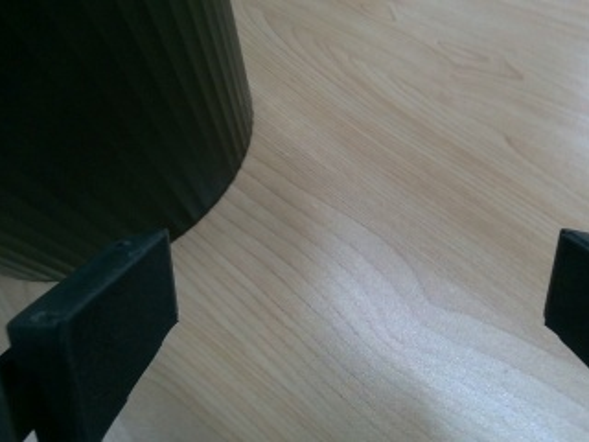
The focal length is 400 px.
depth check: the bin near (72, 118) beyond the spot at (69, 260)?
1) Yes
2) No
2)
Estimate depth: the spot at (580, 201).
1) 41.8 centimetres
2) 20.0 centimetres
2)
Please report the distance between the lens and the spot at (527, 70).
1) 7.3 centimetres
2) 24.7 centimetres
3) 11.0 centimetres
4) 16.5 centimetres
2)
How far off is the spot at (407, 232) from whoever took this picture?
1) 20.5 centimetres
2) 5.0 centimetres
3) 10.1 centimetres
1)
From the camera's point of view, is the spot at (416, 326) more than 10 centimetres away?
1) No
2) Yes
2)
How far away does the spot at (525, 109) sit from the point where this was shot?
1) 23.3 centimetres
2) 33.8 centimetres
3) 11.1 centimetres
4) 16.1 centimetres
1)
